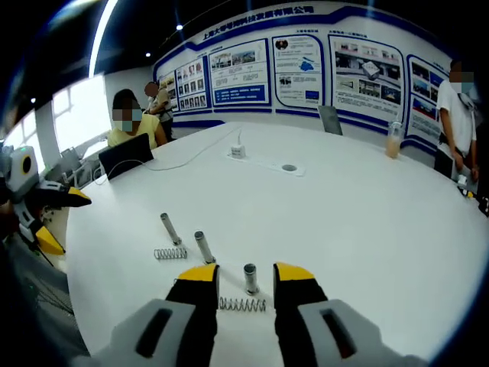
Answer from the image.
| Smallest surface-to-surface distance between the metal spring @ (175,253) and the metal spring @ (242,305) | 9 cm |
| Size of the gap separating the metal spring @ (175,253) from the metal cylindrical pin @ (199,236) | 3 cm |
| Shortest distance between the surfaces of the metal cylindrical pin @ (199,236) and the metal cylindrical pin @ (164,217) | 6 cm |
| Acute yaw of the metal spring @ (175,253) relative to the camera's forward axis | 85° |
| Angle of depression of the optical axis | 31° |
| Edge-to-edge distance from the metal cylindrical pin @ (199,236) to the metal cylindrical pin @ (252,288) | 6 cm |
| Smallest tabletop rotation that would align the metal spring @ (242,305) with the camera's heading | 84° |
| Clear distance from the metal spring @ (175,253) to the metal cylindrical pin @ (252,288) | 10 cm |
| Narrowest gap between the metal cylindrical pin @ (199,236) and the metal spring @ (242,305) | 5 cm |
